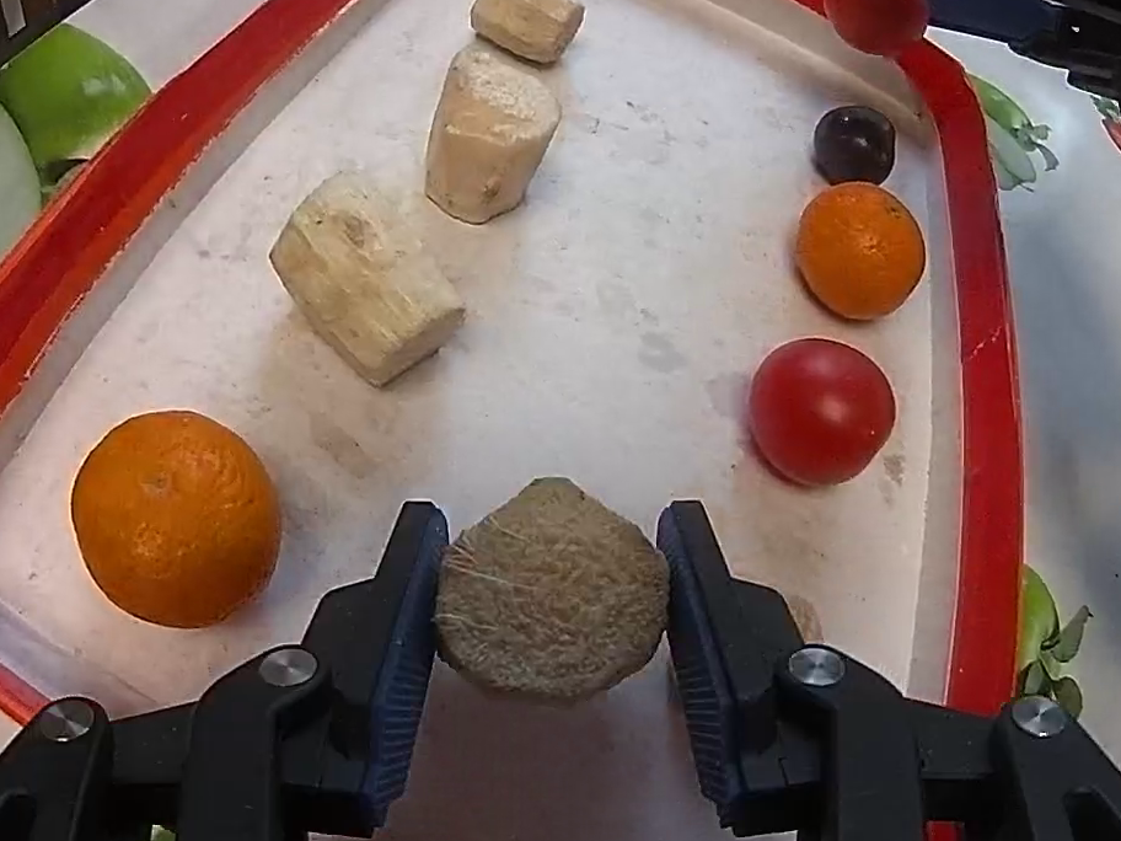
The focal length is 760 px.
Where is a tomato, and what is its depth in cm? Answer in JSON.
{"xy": [822, 401], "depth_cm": 14.9}
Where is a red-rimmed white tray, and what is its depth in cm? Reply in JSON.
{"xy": [625, 301], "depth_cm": 18.0}
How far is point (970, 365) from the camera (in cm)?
18.5
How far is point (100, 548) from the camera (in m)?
0.095
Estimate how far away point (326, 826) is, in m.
0.066
